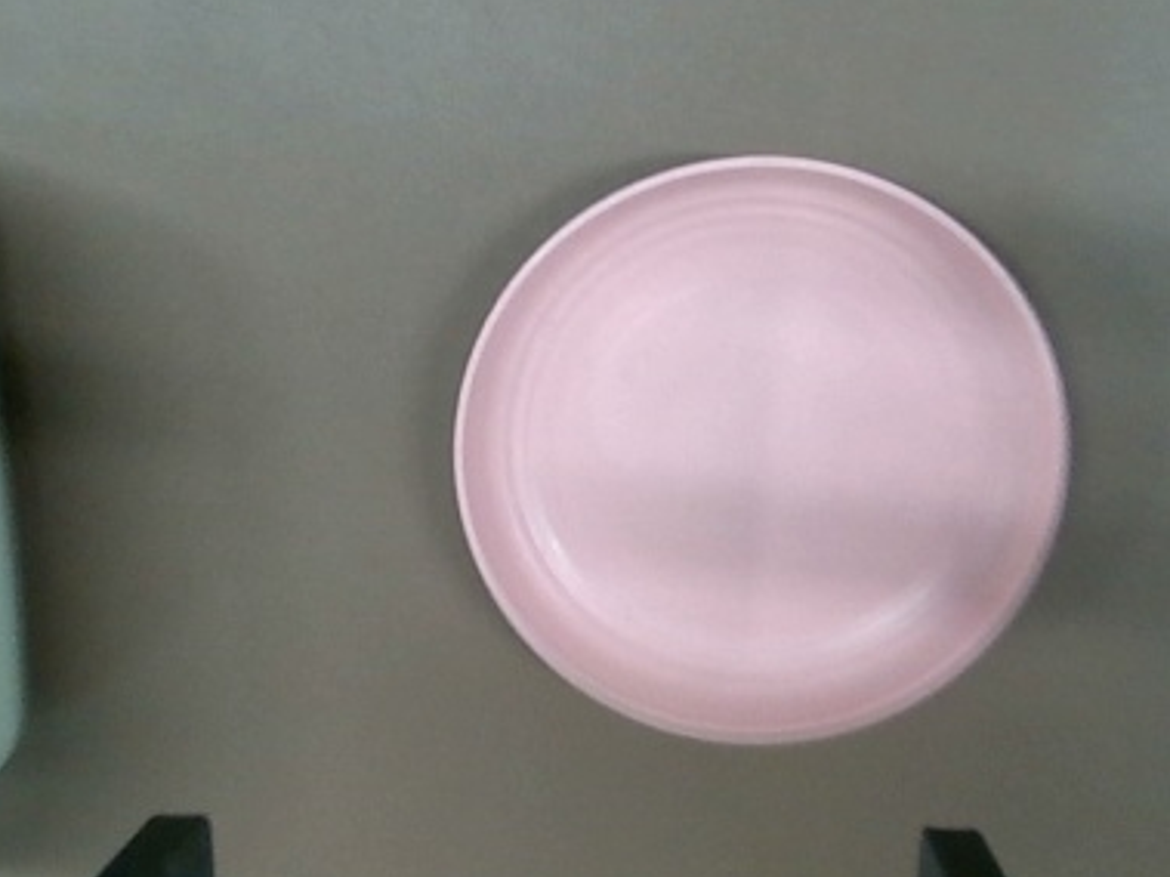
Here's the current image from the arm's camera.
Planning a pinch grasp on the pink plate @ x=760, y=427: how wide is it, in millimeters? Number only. 203
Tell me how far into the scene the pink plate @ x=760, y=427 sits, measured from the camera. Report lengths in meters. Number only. 0.405
